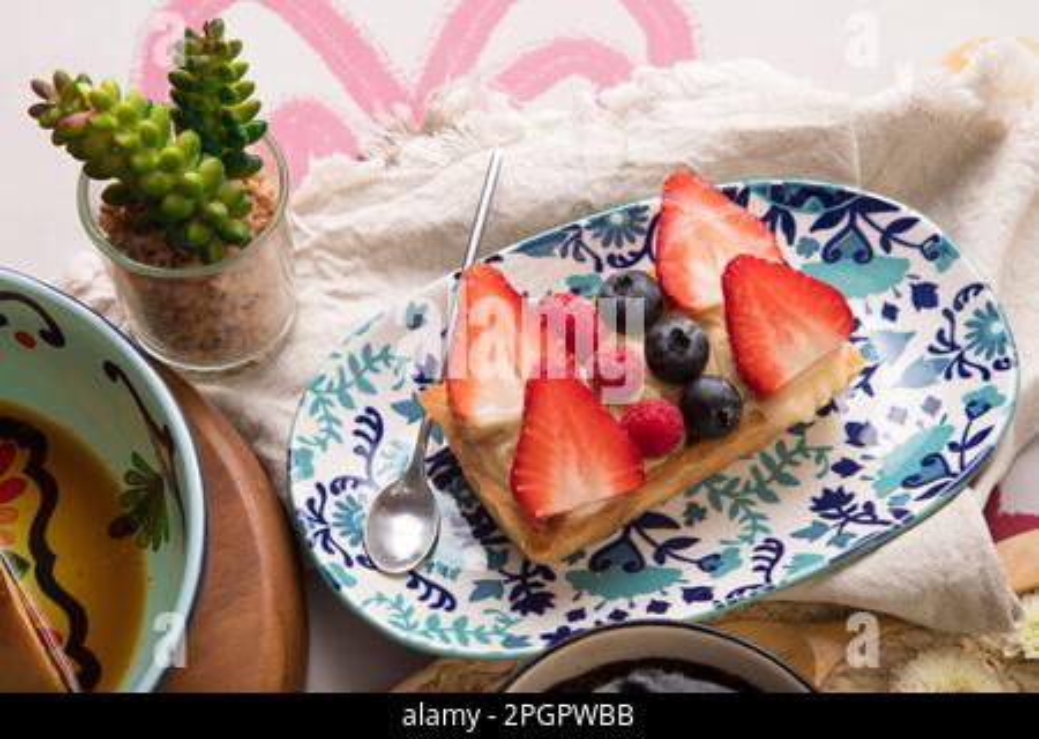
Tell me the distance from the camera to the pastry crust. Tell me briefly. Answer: 56.9 cm or so.
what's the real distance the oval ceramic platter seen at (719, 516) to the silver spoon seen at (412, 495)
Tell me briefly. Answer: Around 8.1 cm, point to point.
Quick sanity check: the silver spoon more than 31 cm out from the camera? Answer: Yes
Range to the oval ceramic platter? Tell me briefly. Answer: It's roughly 57.7 cm from the lens.
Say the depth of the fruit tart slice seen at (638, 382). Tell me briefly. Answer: Depth: 57.2 cm.
